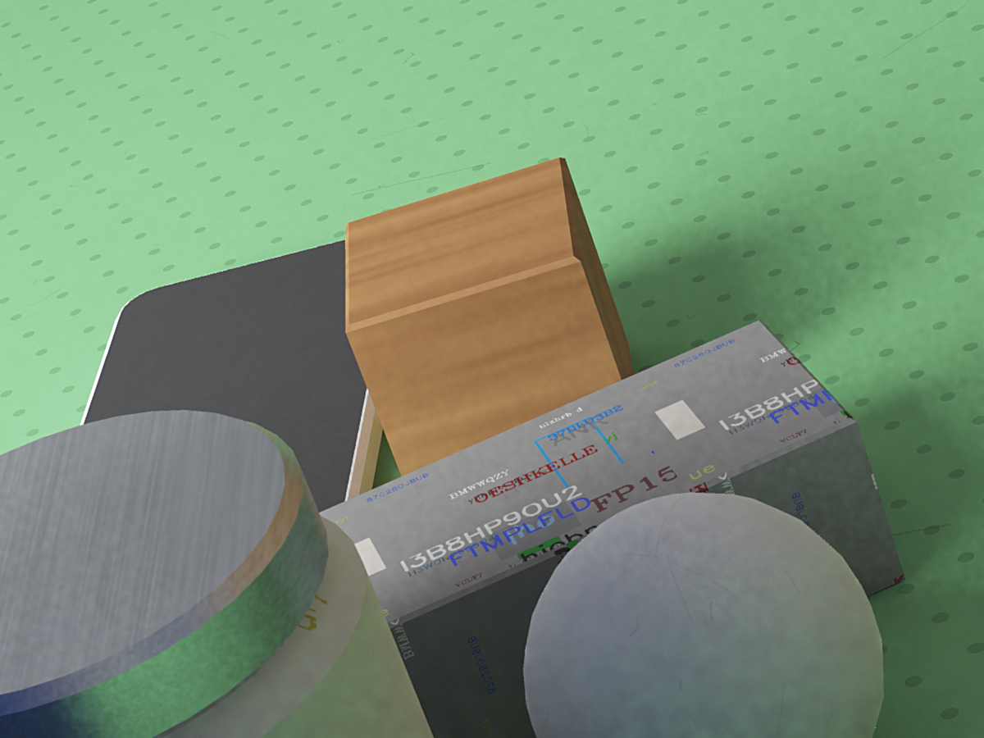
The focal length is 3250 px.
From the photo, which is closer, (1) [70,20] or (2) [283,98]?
(2) [283,98]

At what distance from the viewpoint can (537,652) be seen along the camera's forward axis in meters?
0.503

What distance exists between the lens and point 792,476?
0.552 meters

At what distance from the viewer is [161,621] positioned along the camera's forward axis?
43.6cm

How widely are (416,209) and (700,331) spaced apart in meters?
0.066

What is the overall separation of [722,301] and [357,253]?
83 millimetres

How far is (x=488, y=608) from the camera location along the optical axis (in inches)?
21.48

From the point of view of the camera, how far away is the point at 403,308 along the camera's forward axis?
0.614m

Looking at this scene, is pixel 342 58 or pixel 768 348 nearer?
pixel 768 348

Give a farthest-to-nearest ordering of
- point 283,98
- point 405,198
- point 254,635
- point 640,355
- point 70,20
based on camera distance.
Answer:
point 70,20 → point 283,98 → point 405,198 → point 640,355 → point 254,635

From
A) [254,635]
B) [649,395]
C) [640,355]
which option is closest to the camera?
[254,635]

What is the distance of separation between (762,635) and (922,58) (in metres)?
0.288

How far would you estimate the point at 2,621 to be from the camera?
0.450m

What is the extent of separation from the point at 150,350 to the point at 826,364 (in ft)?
0.537

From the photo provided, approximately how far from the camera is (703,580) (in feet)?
1.605

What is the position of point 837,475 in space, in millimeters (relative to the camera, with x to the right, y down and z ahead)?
(59, 18, 555)

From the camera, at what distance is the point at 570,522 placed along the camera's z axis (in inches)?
21.70

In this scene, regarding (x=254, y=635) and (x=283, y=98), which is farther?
(x=283, y=98)

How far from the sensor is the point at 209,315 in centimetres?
72.8

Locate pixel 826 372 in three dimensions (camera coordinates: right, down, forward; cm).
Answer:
(6.6, 0.1, 63.8)

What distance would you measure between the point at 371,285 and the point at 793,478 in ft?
0.361

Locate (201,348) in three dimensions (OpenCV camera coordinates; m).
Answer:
(-0.064, -0.005, 0.715)

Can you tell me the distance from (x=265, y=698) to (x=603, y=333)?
18.7 cm
